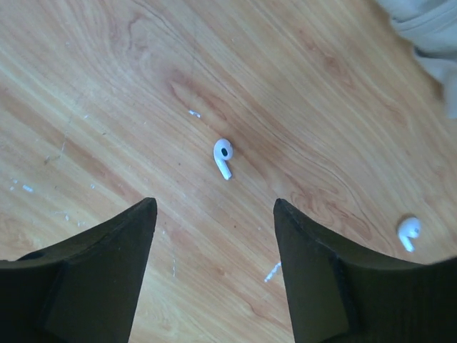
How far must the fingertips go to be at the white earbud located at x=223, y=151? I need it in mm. About 63 mm.
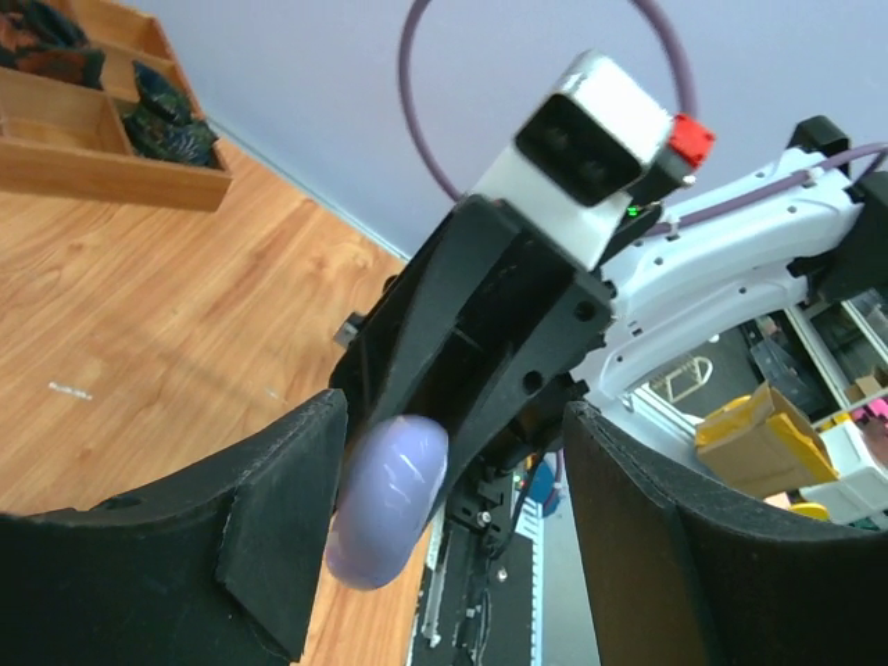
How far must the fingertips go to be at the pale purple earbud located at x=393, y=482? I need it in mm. About 25 mm.
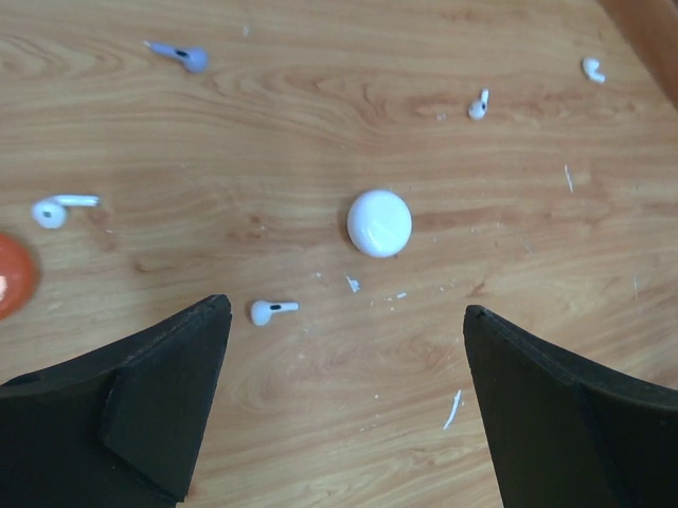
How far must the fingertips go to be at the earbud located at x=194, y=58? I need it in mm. About 204 mm.
